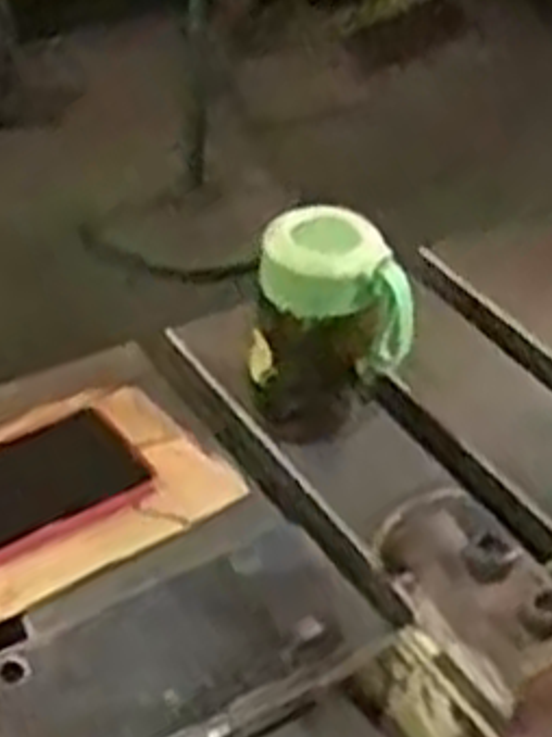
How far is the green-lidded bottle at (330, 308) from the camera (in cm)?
81.8
